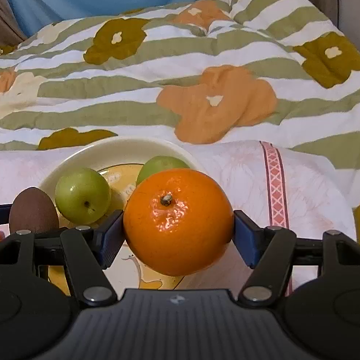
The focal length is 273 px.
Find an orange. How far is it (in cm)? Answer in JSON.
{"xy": [178, 222], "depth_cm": 11.2}
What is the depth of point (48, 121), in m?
0.726
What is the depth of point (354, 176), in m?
0.401
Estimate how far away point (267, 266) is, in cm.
7.0
